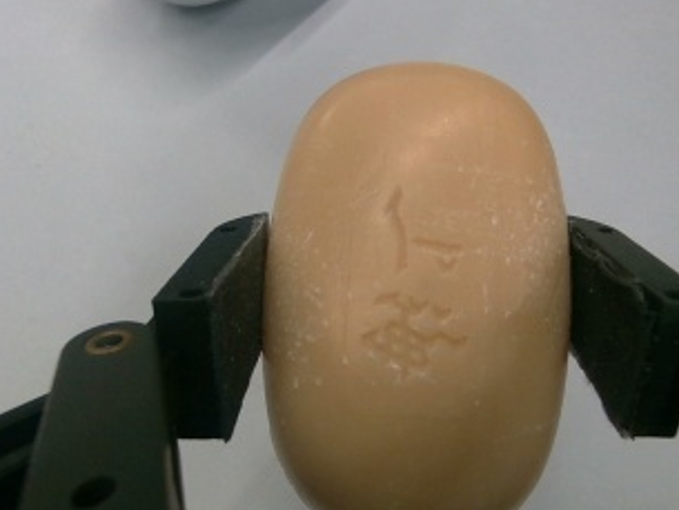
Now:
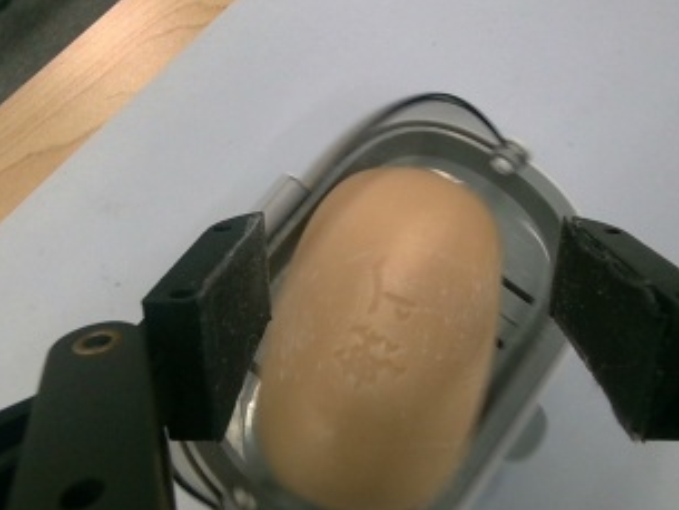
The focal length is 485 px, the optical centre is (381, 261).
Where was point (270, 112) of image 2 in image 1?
out of view
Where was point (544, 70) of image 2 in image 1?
out of view
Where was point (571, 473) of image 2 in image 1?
[378, 38]
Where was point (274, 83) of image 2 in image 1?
out of view
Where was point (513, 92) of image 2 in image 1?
out of view
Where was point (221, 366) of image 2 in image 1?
on the gripper
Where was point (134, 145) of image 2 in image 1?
out of view
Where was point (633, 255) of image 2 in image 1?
on the gripper
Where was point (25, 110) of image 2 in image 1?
out of view
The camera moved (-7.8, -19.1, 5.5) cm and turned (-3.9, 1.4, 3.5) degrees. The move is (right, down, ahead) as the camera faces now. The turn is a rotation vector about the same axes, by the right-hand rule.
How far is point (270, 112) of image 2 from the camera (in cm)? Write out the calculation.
In image 1: out of view, so can't triangulate
Depth by eye ≈ 20.0 cm
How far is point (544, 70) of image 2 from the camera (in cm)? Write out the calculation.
In image 1: out of view, so can't triangulate
Depth by eye ≈ 20.1 cm
